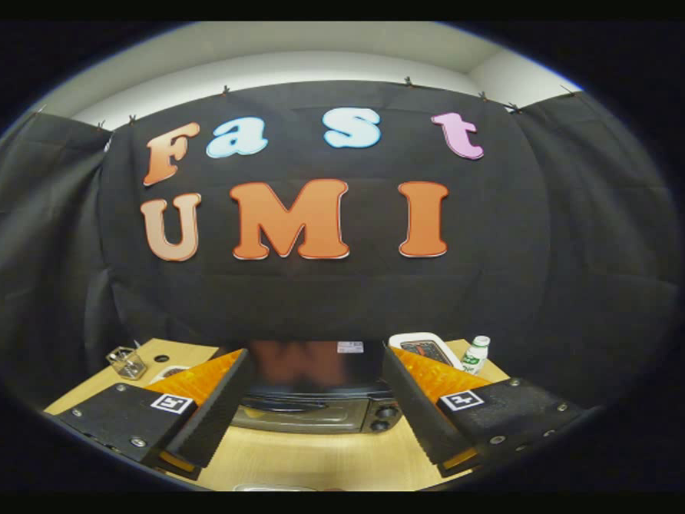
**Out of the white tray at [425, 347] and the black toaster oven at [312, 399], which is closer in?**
The black toaster oven.

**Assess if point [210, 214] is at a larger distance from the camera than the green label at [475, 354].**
Yes.

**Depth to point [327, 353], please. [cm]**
49 cm.

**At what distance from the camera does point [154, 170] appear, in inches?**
30 in.

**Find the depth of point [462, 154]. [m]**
0.77 m.

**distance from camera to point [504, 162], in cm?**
76 cm.

